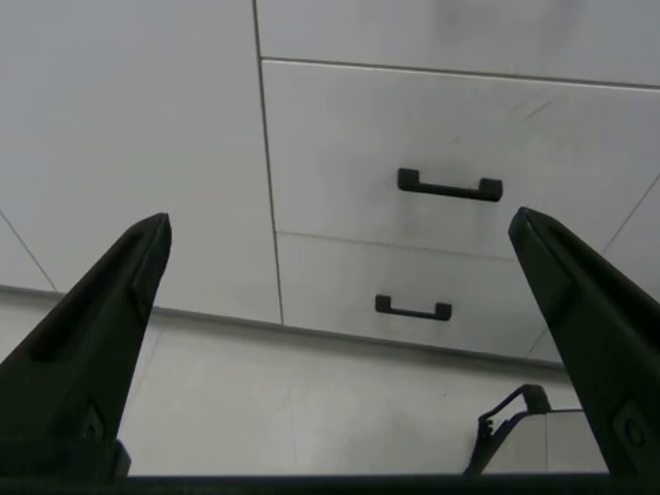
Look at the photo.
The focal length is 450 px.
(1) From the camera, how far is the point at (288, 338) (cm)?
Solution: 78.1 cm
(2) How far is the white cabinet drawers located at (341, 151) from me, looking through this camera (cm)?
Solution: 43.5 cm
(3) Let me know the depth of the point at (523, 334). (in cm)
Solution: 61.7 cm
